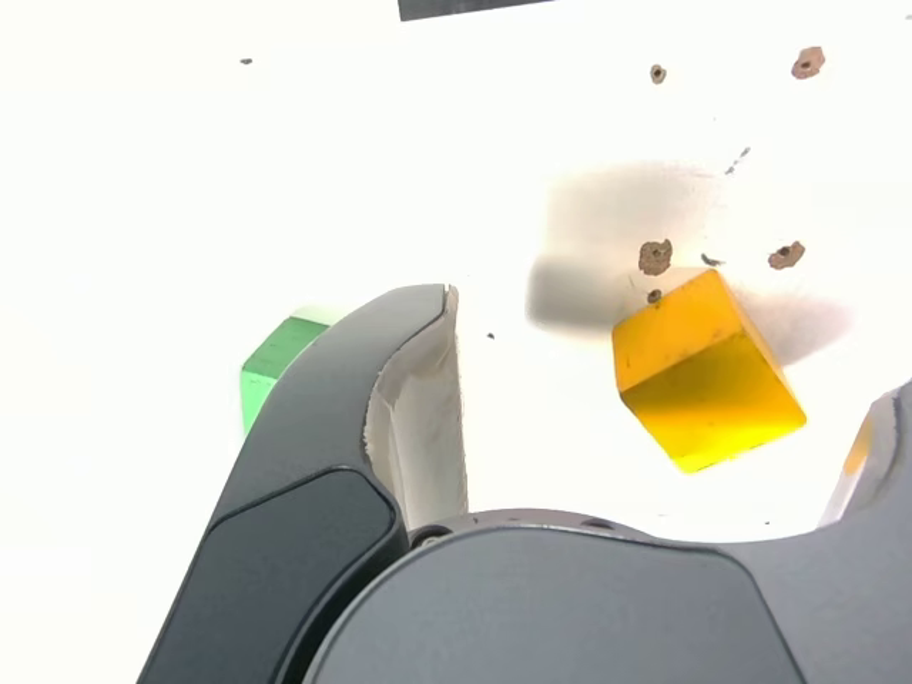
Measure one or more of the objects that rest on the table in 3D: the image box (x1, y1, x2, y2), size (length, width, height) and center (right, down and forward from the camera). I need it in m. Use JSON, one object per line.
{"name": "yellow cube", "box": [613, 271, 807, 473], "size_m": [0.041, 0.040, 0.040], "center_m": [0.078, 0.007, 0.178]}

